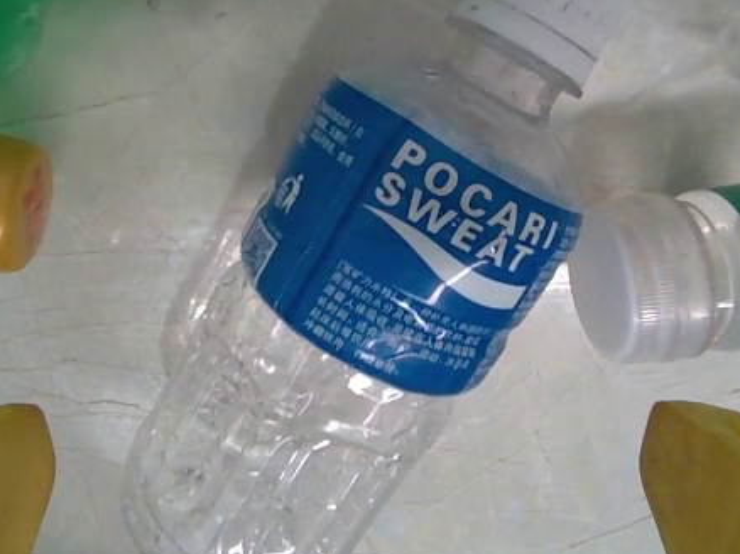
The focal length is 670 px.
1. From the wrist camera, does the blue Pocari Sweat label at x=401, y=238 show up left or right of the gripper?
Pretty sure it's right.
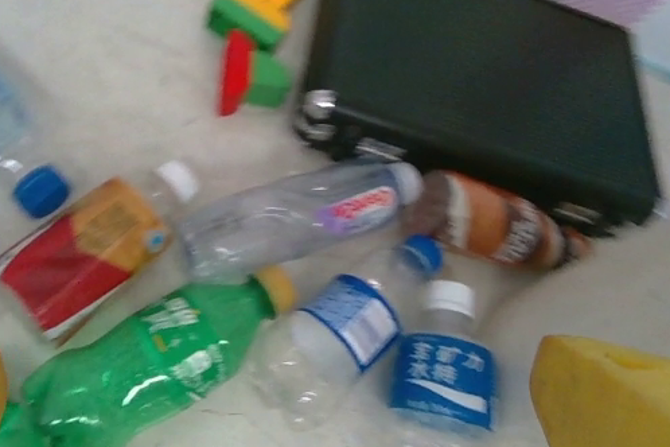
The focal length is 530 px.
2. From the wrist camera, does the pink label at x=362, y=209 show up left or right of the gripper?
Pretty sure it's right.
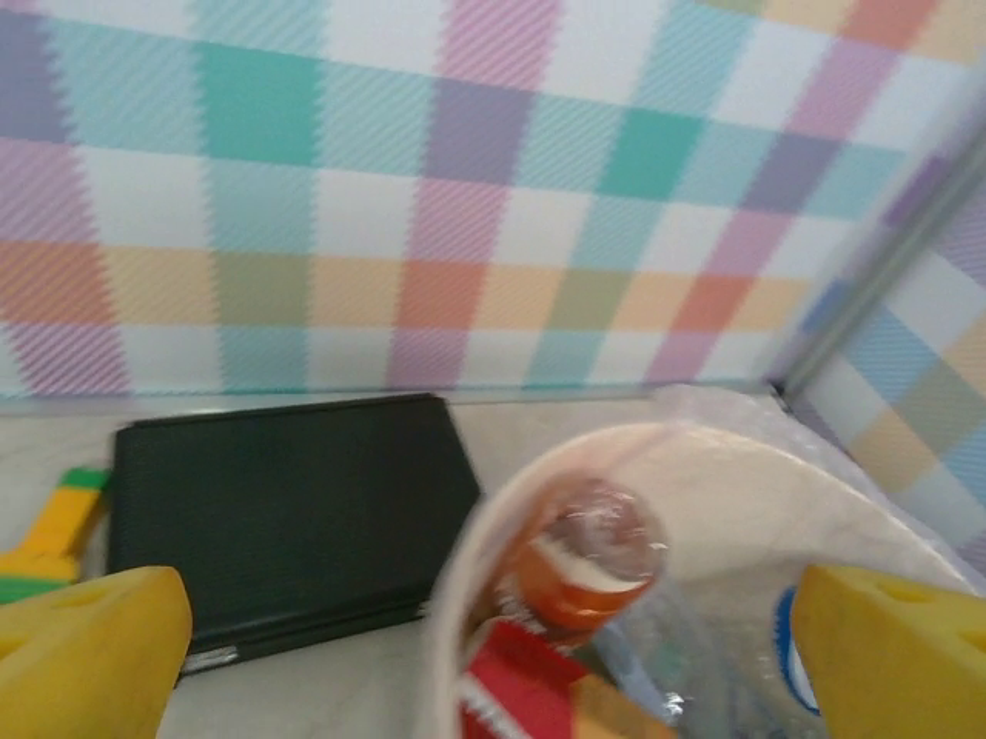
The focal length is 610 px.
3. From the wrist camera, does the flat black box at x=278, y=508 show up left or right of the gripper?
Pretty sure it's left.
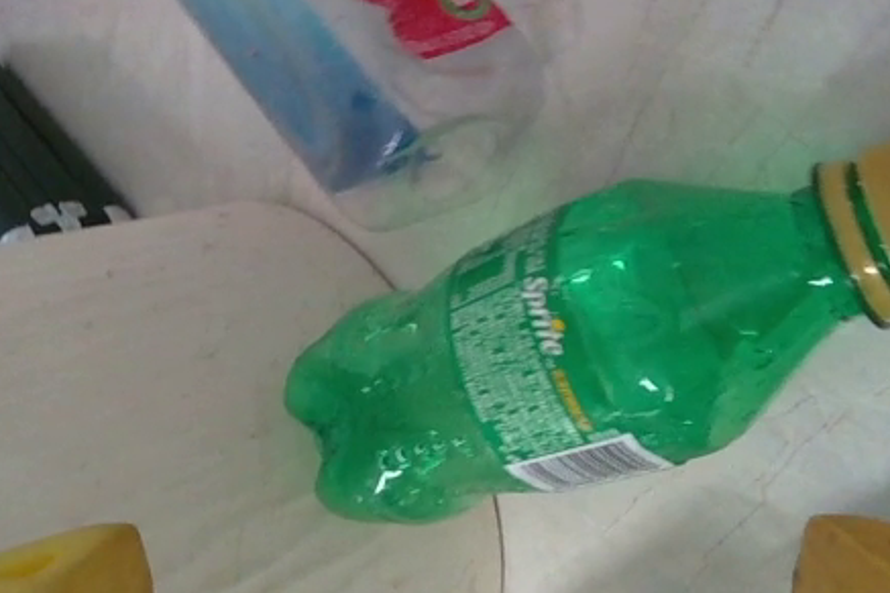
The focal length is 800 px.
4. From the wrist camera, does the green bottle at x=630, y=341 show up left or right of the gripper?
Pretty sure it's right.
